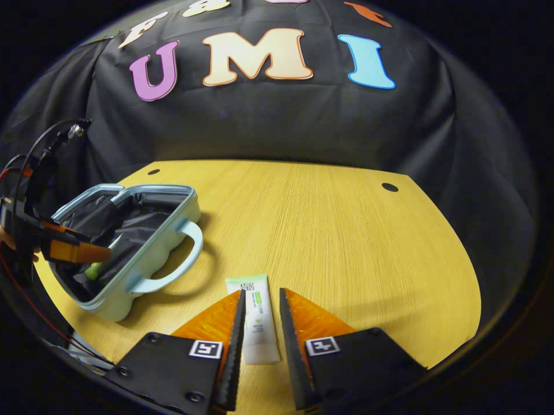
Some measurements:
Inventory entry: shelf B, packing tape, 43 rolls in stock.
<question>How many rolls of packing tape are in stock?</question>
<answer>There are 43 rolls of packing tape in stock.</answer>
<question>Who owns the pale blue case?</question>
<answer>Can't tell from the photo.</answer>
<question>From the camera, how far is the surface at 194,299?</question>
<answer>212 mm</answer>
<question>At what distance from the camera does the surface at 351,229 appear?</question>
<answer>348 mm</answer>
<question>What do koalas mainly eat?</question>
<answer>Eucalyptus leaves</answer>
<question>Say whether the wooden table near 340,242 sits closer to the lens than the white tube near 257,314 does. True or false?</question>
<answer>false</answer>
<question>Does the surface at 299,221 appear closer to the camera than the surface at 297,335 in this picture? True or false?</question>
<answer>false</answer>
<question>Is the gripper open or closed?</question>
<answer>Open</answer>
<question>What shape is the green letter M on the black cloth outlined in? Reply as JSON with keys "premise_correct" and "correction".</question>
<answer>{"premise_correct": false, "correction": "The letter M is cream, not green."}</answer>
